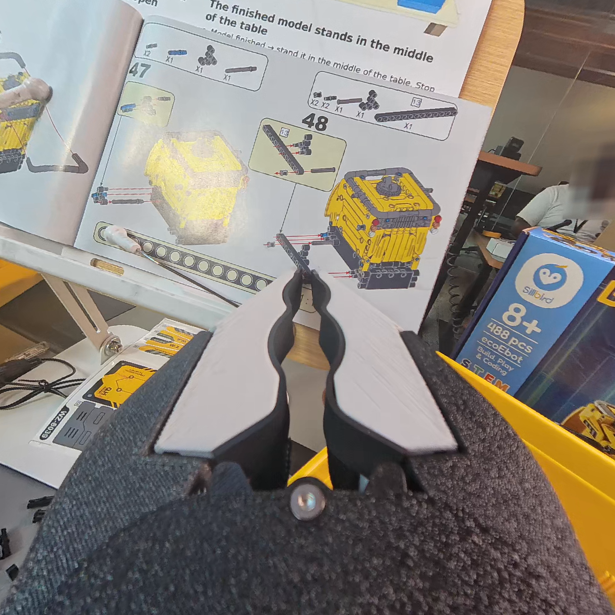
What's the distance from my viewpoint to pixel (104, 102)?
16.3 centimetres
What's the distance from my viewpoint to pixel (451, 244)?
168.6 centimetres
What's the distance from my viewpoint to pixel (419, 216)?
14.7 centimetres
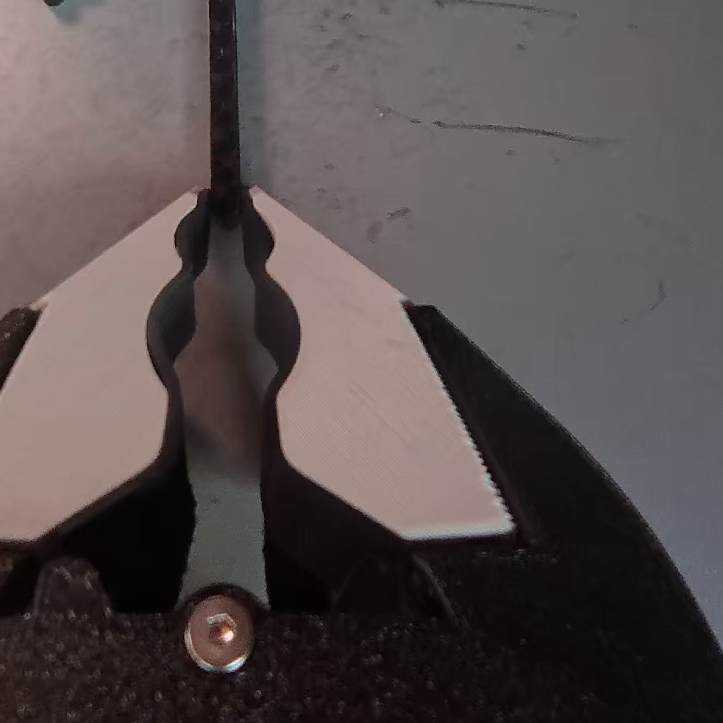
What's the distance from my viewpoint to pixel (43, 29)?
14.4 centimetres
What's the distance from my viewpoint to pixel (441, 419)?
8.4 centimetres
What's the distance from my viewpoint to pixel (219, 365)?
14.6 centimetres
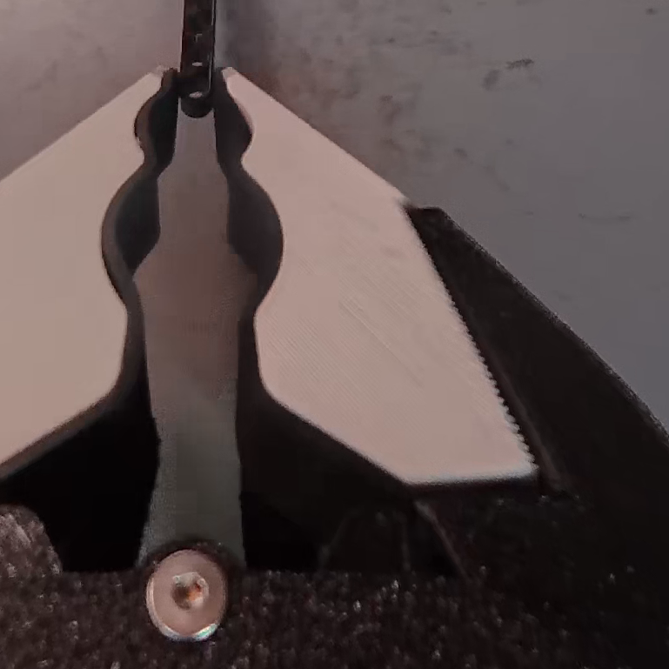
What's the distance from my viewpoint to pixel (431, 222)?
9.7 centimetres
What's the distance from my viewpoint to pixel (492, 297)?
8.9 centimetres
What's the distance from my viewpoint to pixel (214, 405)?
15.7 centimetres
